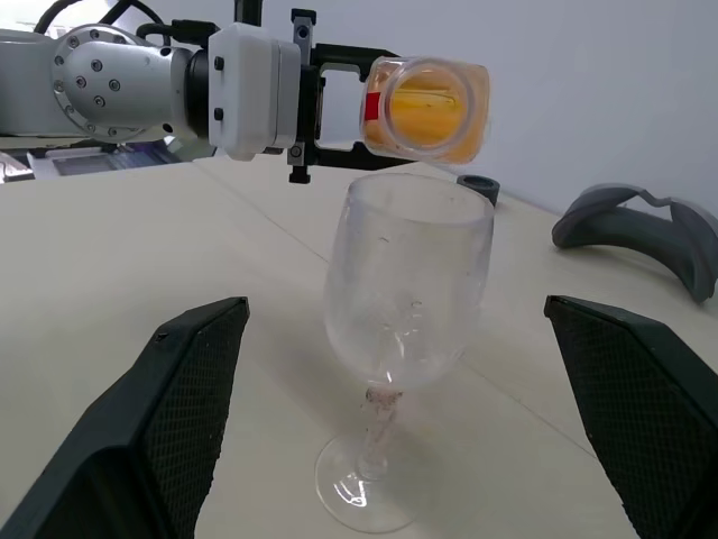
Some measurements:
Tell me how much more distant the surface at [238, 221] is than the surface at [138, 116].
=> 30.7 cm
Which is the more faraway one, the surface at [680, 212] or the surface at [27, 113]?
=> the surface at [680, 212]
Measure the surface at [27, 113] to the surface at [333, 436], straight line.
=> 25.1 cm
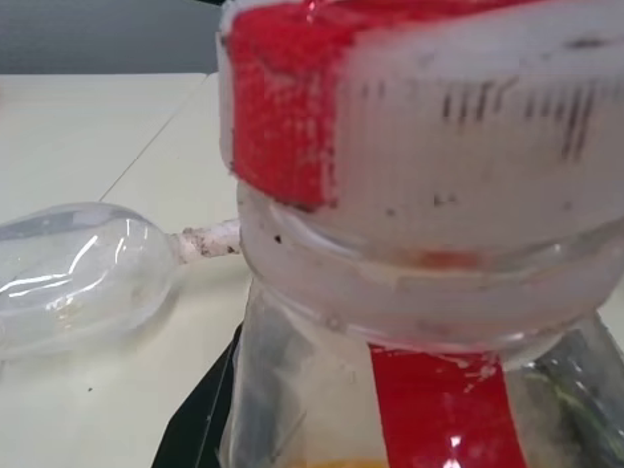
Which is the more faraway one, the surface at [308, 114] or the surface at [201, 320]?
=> the surface at [201, 320]
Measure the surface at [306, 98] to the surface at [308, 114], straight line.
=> 0.2 cm
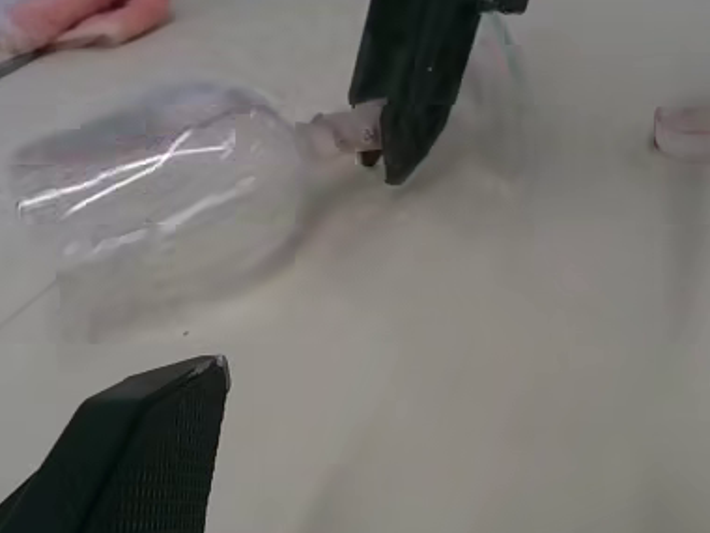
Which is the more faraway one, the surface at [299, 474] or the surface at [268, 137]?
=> the surface at [268, 137]
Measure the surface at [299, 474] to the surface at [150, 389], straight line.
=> 11.1 cm
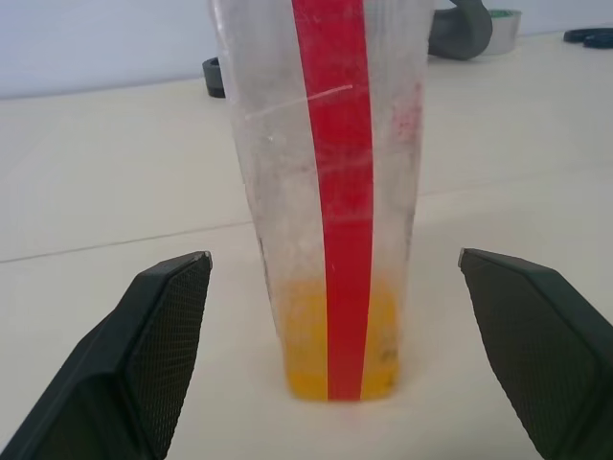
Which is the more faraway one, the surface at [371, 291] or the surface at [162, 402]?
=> the surface at [371, 291]
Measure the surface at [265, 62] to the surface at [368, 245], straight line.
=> 5.2 cm
